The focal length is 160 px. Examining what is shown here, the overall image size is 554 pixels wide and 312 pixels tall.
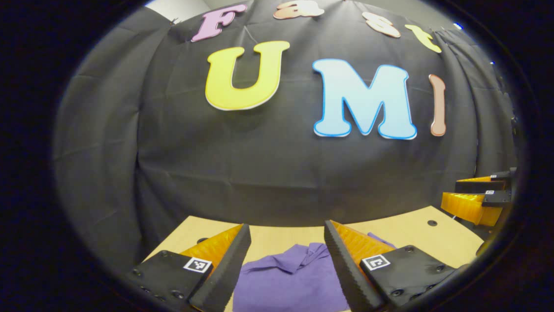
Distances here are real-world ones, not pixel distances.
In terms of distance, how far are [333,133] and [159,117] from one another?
0.761m

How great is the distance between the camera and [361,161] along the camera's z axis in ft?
1.601

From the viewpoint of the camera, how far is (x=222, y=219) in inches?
23.39

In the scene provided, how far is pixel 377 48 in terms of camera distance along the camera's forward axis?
0.409m

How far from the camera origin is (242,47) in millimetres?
506

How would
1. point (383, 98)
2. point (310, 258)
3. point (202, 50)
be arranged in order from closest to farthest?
point (310, 258) → point (383, 98) → point (202, 50)

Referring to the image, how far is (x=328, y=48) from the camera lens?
1.465 ft

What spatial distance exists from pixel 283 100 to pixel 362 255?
517 mm

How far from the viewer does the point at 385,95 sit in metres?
0.435

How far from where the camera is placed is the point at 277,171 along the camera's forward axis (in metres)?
0.527

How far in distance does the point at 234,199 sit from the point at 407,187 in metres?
0.717

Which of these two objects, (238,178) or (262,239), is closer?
(262,239)

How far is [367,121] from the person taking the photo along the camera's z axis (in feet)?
1.511

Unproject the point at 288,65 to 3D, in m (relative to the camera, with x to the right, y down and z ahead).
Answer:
(0.038, -0.373, 0.487)

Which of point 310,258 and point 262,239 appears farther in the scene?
point 262,239

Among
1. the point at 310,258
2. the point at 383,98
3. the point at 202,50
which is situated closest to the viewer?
the point at 310,258

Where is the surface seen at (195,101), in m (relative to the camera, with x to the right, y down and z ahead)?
(-0.338, -0.250, 0.547)

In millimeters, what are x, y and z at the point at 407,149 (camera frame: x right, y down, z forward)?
(504, -28, 453)

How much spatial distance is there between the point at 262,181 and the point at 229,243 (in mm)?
442

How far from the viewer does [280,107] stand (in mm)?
503

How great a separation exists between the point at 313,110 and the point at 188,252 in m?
0.516

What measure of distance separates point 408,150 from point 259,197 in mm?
611
